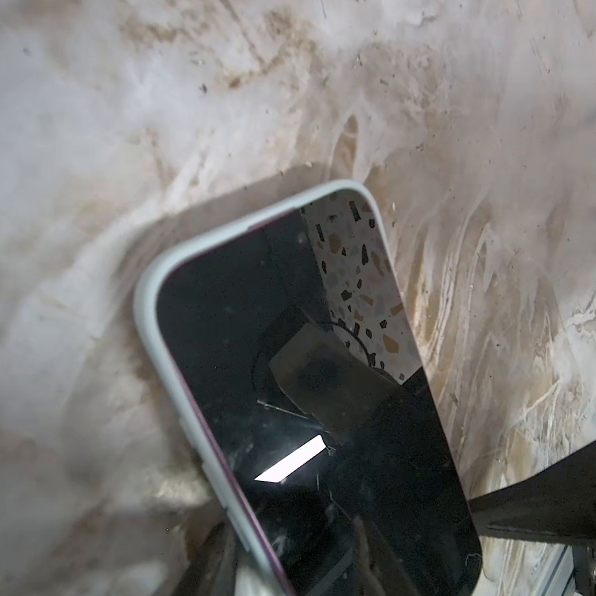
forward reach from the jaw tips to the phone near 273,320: 0.027 m
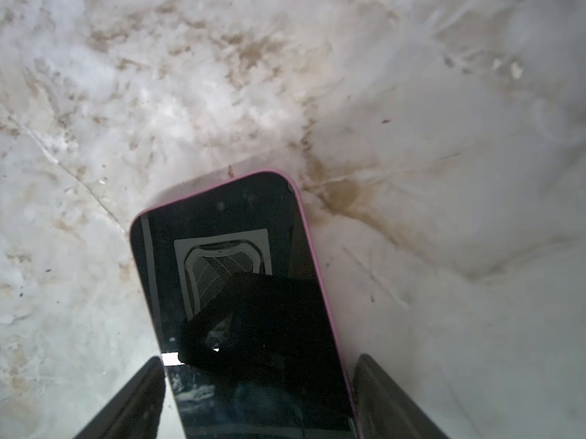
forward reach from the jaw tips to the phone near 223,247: 0.024 m
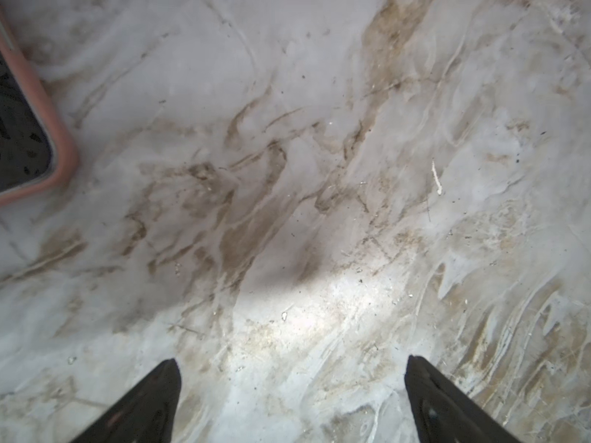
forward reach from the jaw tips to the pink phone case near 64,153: 0.040 m
